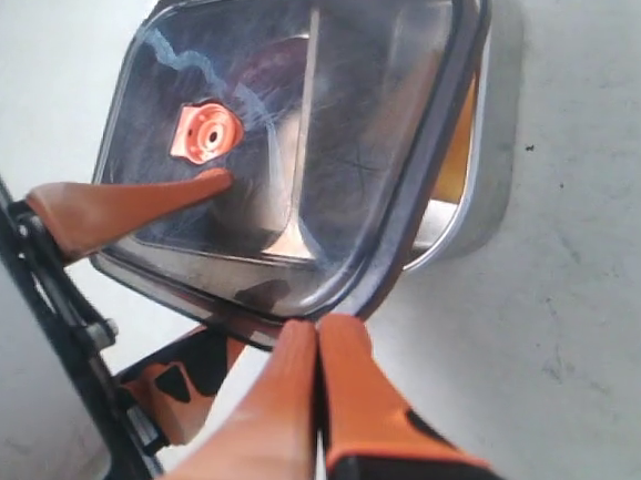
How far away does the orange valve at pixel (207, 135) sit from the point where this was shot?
Approx. 24.1 cm
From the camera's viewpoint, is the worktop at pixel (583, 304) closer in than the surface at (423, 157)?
No
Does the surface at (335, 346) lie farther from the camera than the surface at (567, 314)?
No
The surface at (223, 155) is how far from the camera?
Approx. 23.3 cm
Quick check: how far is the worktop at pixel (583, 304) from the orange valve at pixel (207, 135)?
Approx. 17.2 cm
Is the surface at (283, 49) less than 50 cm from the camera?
Yes
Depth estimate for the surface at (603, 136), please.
Approx. 22.3 cm
